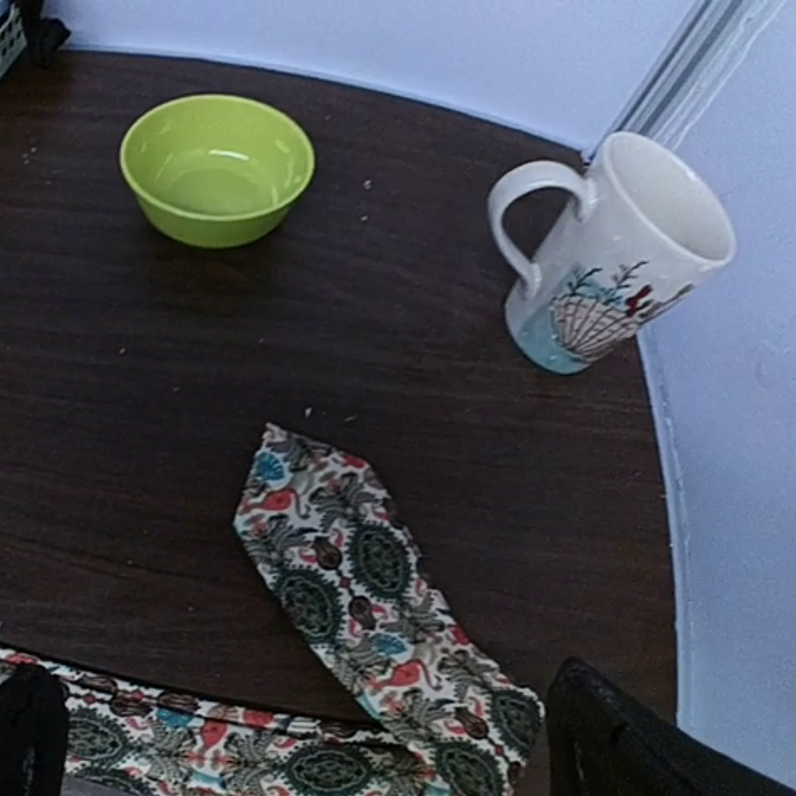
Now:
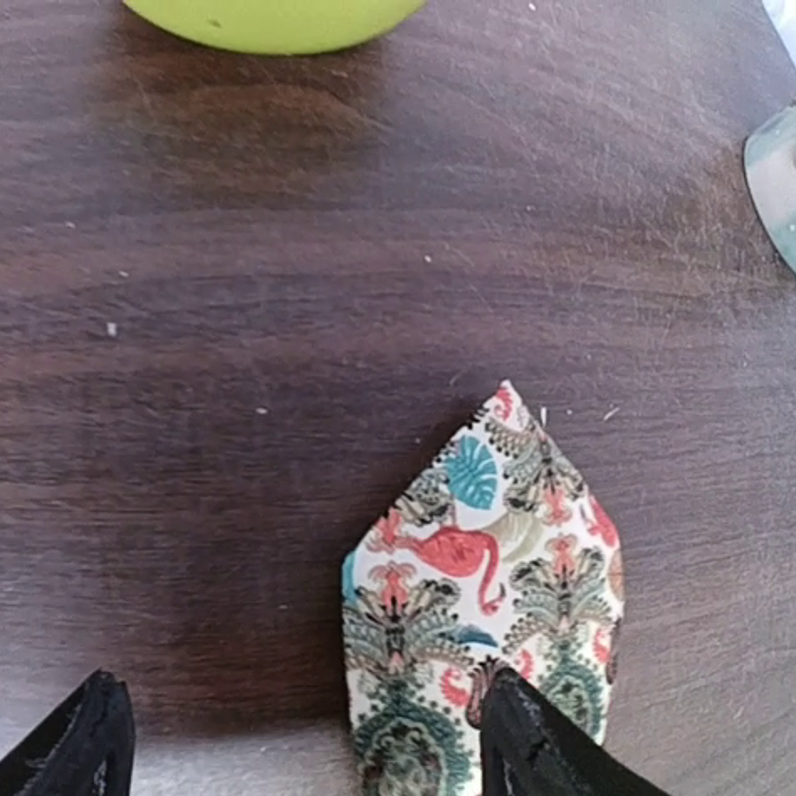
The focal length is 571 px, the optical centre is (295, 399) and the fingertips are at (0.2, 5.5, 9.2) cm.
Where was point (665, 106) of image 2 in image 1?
[443, 269]
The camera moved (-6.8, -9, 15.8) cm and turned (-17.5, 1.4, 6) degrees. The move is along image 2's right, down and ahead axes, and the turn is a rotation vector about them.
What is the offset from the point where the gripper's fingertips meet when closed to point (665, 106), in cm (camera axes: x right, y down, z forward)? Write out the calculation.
In image 1: (443, 269)
Lens distortion: too large to triangulate
Depth: about 16.9 cm
Right of the camera: about 14.4 cm
Down from the camera: about -11.4 cm
From the fingertips = (right, down, depth) - fingertips = (14.4, -11.4, 16.9) - (0.2, 5.5, 9.2) = (14.2, -16.9, 7.7) cm
Is that point where the fingertips would close? no
